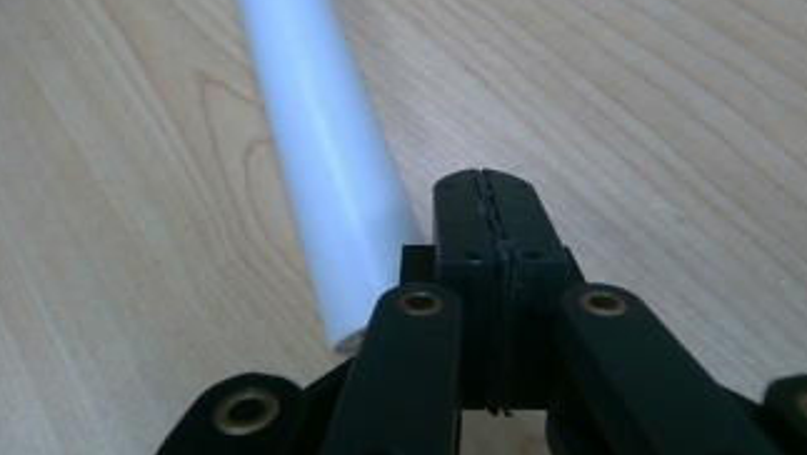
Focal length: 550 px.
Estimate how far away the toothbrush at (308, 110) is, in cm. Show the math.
Physical size ≈ 2.5 cm
Edges: (271, 121), (365, 95)
Size in the image = sqrt((365 - 271)^2 + (121 - 95)^2) = 98 px
Distance from the camera = focal length * physical size / size in the image = 550 * 2.5 / 98 = 14.0 cm
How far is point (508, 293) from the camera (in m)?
0.08
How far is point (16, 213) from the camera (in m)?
0.15
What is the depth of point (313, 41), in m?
0.14
